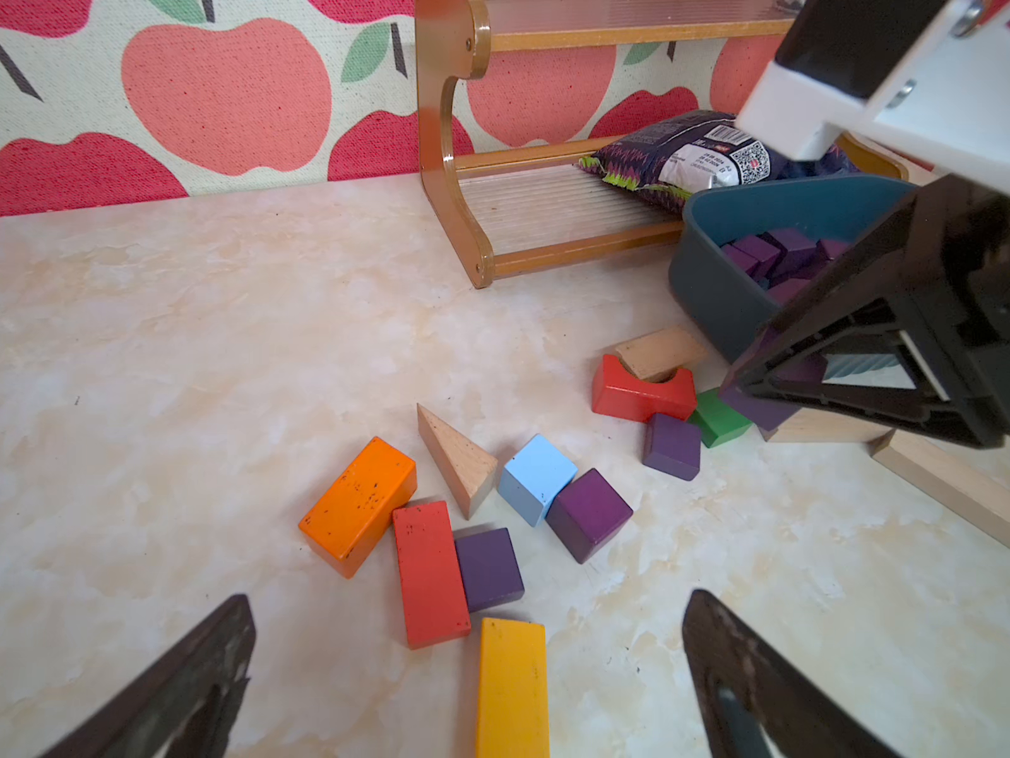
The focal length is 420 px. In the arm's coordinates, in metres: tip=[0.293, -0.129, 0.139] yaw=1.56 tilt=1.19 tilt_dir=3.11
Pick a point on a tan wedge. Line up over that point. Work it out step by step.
Tan wedge: at (454, 462)
Going straight down, the gripper lands at: (451, 691)
Error right in the picture ≈ 0.000 m
Error up in the picture ≈ 0.093 m
Picture right, in the arm's axes = (cos(yaw), sin(yaw)) = (cos(1.56), sin(1.56)) = (0.011, 1.000)
Picture up, in the arm's axes = (-sin(yaw), cos(yaw)) = (-1.000, 0.011)
Move = error right × picture right + error up × picture up = 0.000 × (0.011, 1.000) + 0.093 × (-1.000, 0.011) = (-0.093, 0.001) m
Goal = tip + move = (0.293, -0.129) + (-0.093, 0.001) = (0.200, -0.128) m
Length of the move = √((-0.093)² + 0.001²) = 0.093 m
Lined up before the move (within 0.02 m)? 0.093 ≥ 0.02, so no
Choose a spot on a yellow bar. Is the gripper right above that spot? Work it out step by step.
Yellow bar: at (510, 688)
Going straight down, the gripper lands at: (451, 691)
Error right in the picture ≈ 0.025 m
Error up in the picture ≈ -0.001 m
Picture right, in the arm's axes = (cos(yaw), sin(yaw)) = (cos(1.56), sin(1.56)) = (0.011, 1.000)
Picture up, in the arm's axes = (-sin(yaw), cos(yaw)) = (-1.000, 0.011)
Move = error right × picture right + error up × picture up = 0.025 × (0.011, 1.000) + (-0.001) × (-1.000, 0.011) = (0.001, 0.025) m
Goal = tip + move = (0.293, -0.129) + (0.001, 0.025) = (0.294, -0.104) m
Length of the move = √(0.001² + 0.025²) = 0.025 m
Lined up (within 0.02 m)? 0.025 ≥ 0.02, so no
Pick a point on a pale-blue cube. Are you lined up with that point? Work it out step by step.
Pale-blue cube: at (535, 479)
Going straight down, the gripper lands at: (451, 691)
Error right in the picture ≈ 0.043 m
Error up in the picture ≈ 0.083 m
Picture right, in the arm's axes = (cos(yaw), sin(yaw)) = (cos(1.56), sin(1.56)) = (0.011, 1.000)
Picture up, in the arm's axes = (-sin(yaw), cos(yaw)) = (-1.000, 0.011)
Move = error right × picture right + error up × picture up = 0.043 × (0.011, 1.000) + 0.083 × (-1.000, 0.011) = (-0.083, 0.044) m
Goal = tip + move = (0.293, -0.129) + (-0.083, 0.044) = (0.210, -0.085) m
Length of the move = √((-0.083)² + 0.044²) = 0.094 m
Lined up (within 0.02 m)? 0.094 ≥ 0.02, so no
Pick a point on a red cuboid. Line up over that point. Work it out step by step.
Red cuboid: at (428, 573)
Going straight down, the gripper lands at: (451, 691)
Error right in the picture ≈ -0.012 m
Error up in the picture ≈ 0.042 m
Picture right, in the arm's axes = (cos(yaw), sin(yaw)) = (cos(1.56), sin(1.56)) = (0.011, 1.000)
Picture up, in the arm's axes = (-sin(yaw), cos(yaw)) = (-1.000, 0.011)
Move = error right × picture right + error up × picture up = -0.012 × (0.011, 1.000) + 0.042 × (-1.000, 0.011) = (-0.042, -0.012) m
Goal = tip + move = (0.293, -0.129) + (-0.042, -0.012) = (0.251, -0.141) m
Length of the move = √((-0.042)² + (-0.012)²) = 0.044 m
Lined up before the move (within 0.02 m)? 0.044 ≥ 0.02, so no
